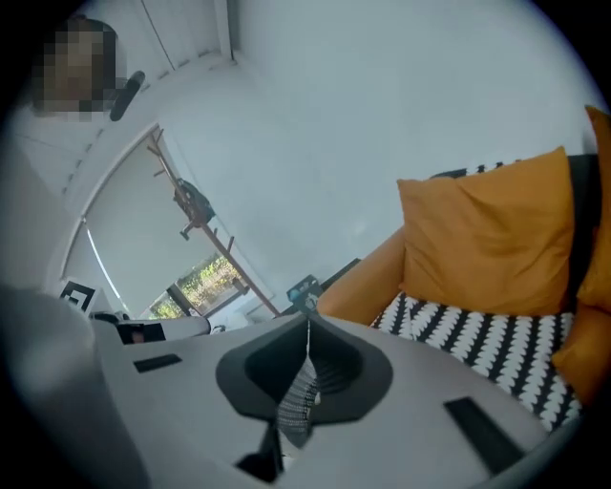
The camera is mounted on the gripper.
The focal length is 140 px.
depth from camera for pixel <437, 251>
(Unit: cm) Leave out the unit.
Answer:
30.0
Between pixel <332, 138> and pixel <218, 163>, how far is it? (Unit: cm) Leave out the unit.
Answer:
93.0
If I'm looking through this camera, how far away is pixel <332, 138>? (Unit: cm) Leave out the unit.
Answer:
81.6
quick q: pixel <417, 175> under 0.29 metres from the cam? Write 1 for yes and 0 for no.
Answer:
0
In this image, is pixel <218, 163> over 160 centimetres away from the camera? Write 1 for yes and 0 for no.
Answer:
0
